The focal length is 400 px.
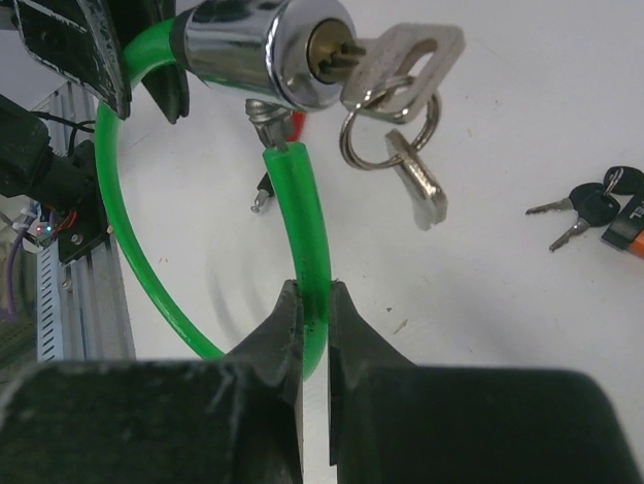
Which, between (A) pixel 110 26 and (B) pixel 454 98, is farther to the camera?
(B) pixel 454 98

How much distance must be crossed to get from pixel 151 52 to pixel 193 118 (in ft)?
1.321

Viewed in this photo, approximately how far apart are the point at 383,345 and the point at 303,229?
0.041m

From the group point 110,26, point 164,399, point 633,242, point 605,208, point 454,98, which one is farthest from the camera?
point 454,98

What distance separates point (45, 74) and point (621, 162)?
839 millimetres

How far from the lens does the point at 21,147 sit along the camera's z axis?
431 mm

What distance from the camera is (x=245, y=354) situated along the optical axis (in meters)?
0.080

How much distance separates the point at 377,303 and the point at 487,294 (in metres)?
0.082

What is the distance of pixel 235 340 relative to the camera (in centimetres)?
35.1

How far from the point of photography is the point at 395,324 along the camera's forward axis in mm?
304

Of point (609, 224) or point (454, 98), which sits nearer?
point (609, 224)

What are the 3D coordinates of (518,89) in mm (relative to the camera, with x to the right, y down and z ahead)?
(174, -135, 352)

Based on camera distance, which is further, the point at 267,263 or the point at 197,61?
the point at 267,263

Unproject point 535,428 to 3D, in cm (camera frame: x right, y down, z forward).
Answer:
(1.7, 1.5, 3.1)

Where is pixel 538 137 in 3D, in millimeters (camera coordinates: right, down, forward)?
(177, -85, 325)

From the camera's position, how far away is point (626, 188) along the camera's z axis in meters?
0.275

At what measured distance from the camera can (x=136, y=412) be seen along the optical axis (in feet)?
0.104

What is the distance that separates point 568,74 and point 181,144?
418 millimetres

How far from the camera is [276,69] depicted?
0.264ft

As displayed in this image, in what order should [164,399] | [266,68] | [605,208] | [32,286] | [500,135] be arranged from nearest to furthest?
[164,399]
[266,68]
[605,208]
[500,135]
[32,286]

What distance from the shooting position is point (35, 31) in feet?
0.583

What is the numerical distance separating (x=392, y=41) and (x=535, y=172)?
28.3cm

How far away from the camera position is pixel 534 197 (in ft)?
1.003
